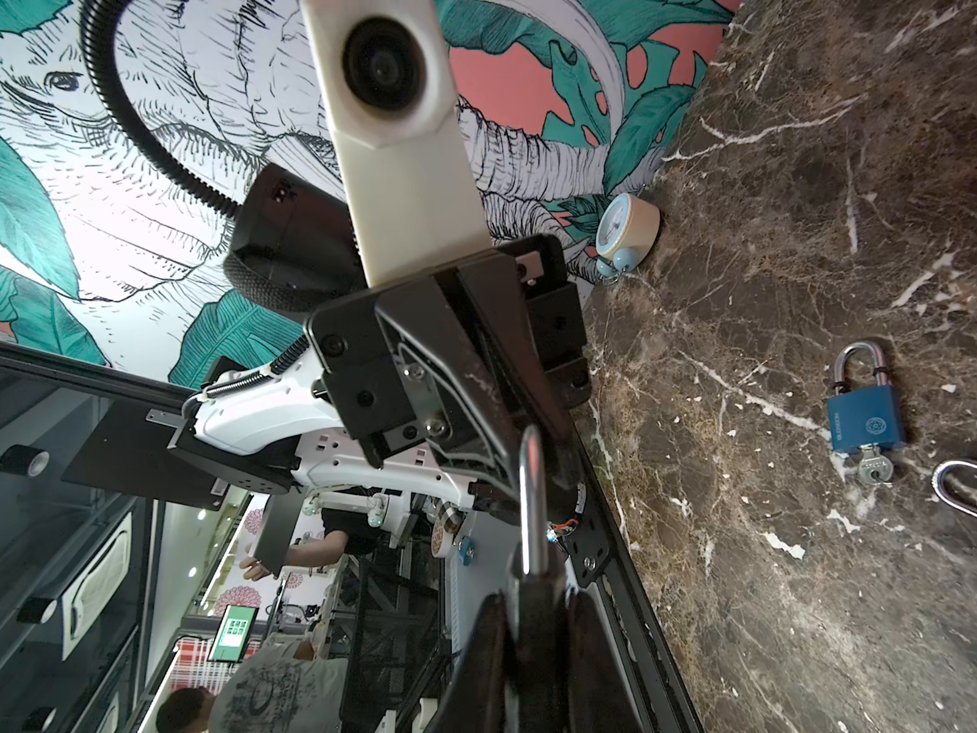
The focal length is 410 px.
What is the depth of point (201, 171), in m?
0.553
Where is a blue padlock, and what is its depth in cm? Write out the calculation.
Location: (863, 413)
Endpoints: (847, 346), (871, 454)
Apparent span = √((871 − 847)² + (454 − 346)²) = 111 px
True span ≈ 7.5 cm
Distance = focal length × true span / apparent span = 410 × 7.5 / 111 = 27.7 cm
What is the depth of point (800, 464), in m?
0.300
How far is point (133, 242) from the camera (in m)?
0.579
